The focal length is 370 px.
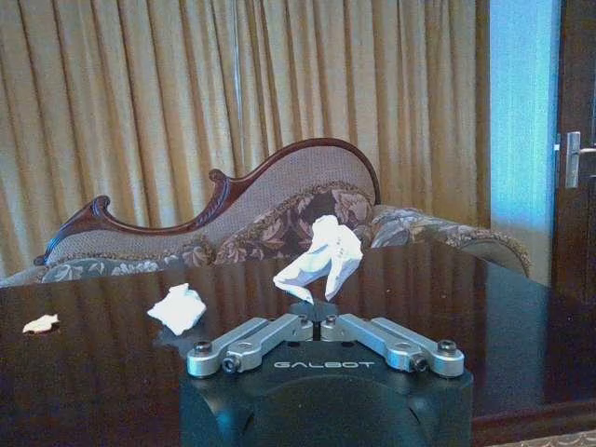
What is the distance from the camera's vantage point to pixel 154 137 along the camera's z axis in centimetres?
220.1

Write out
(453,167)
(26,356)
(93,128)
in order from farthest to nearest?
(453,167), (93,128), (26,356)

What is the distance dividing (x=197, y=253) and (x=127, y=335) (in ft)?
4.021

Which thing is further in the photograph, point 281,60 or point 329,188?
point 281,60

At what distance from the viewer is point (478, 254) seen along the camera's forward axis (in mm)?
1039

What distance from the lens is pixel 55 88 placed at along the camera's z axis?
2.103 metres

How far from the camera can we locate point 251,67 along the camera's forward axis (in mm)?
2208

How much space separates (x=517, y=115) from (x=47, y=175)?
264.2 cm

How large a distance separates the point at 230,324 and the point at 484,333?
26.1 centimetres

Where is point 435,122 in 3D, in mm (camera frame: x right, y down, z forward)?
(943, -690, 2431)

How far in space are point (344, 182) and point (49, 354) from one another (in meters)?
1.371

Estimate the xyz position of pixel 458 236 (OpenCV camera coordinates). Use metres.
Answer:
(0.478, 0.031, 1.057)

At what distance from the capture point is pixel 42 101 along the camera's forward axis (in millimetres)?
2105

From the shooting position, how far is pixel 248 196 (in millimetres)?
1795

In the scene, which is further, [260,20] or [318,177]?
[260,20]

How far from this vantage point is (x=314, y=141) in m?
1.833

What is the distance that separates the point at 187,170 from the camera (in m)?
2.270

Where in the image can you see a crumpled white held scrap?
(321, 256)
